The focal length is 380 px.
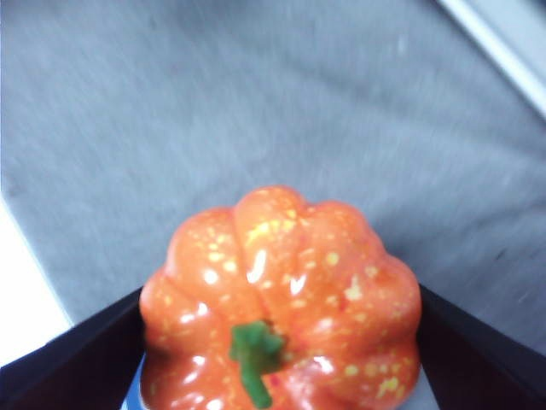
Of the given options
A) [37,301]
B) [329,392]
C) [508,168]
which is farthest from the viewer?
[508,168]

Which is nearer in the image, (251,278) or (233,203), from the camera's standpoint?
(251,278)

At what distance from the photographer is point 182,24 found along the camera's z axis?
0.967ft

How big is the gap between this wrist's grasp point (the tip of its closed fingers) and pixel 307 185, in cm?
15.2

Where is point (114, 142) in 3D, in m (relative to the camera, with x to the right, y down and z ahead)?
(-0.117, -0.044, 0.274)

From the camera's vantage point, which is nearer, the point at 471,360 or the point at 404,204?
the point at 471,360

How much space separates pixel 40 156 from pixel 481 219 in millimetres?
309

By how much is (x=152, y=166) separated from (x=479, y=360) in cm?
23.7

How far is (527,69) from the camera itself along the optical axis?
0.251m

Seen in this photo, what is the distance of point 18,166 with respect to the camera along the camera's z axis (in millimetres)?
270

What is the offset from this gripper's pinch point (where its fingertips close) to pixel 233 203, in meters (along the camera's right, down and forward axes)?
(-0.033, -0.030, 0.142)

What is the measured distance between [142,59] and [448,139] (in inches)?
9.12

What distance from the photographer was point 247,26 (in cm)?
29.5

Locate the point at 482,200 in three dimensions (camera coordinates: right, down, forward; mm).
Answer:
(139, -2, 266)

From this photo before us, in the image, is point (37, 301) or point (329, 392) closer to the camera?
point (329, 392)

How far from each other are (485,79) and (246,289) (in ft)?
0.917

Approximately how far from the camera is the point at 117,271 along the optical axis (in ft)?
0.839

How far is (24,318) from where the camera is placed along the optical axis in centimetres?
24.9

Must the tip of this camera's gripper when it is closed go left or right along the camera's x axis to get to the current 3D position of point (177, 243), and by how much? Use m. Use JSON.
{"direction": "left", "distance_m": 0.027}

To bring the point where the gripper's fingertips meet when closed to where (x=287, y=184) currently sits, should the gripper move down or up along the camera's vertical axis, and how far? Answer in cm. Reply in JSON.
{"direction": "up", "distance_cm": 4.3}

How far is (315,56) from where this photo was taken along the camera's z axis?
0.950 feet

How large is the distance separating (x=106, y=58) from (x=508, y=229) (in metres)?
0.311

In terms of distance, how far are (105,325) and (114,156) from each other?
0.202 meters

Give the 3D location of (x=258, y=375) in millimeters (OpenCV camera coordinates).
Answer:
(-4, 36, 81)

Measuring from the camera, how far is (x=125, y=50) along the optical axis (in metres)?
0.289

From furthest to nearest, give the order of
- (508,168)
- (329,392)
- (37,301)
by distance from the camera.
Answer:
(508,168)
(37,301)
(329,392)

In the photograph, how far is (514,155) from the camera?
27.3cm
